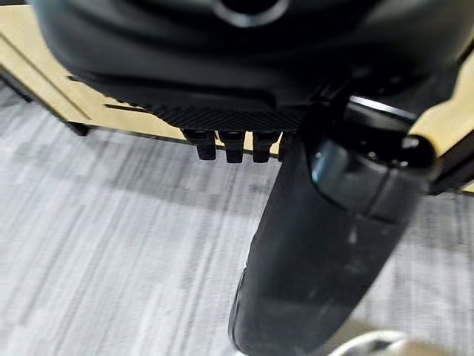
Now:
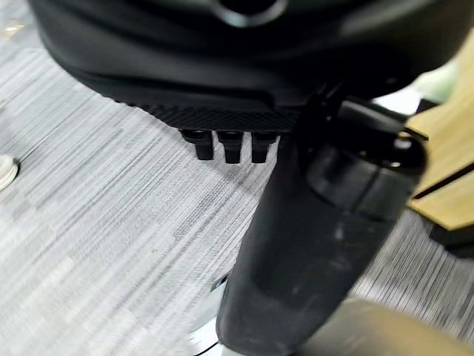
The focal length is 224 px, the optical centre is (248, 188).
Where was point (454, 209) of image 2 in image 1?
hidden
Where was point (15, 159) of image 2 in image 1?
out of view
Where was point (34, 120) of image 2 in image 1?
out of view
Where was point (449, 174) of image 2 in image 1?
hidden
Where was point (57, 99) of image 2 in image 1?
out of view
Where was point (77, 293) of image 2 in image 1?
out of view
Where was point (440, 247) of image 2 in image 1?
hidden
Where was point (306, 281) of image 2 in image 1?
on the gripper
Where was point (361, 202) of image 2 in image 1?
on the gripper
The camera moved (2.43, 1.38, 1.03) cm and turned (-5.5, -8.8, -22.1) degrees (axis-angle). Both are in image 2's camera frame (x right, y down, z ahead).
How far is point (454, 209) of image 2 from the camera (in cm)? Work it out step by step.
In image 1: hidden, so can't triangulate
Depth ≈ 47.5 cm
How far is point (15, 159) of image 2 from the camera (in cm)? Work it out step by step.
In image 1: out of view, so can't triangulate
Depth ≈ 80.0 cm
